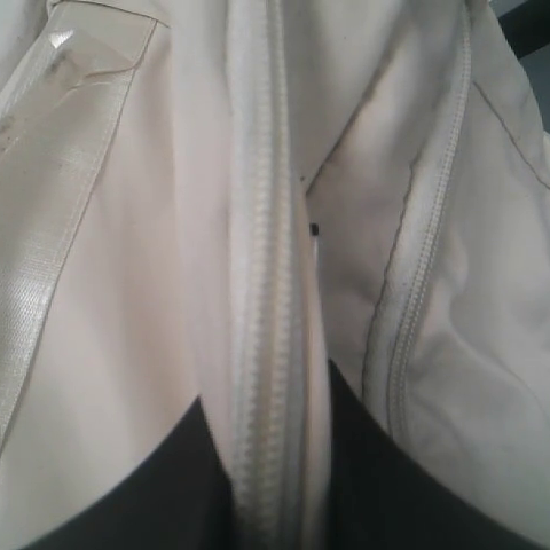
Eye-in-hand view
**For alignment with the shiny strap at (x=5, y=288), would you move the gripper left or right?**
left

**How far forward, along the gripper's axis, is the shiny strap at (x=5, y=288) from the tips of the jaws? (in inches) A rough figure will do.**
3

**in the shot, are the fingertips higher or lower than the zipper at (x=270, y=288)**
lower

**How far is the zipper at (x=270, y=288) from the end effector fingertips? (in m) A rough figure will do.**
0.04

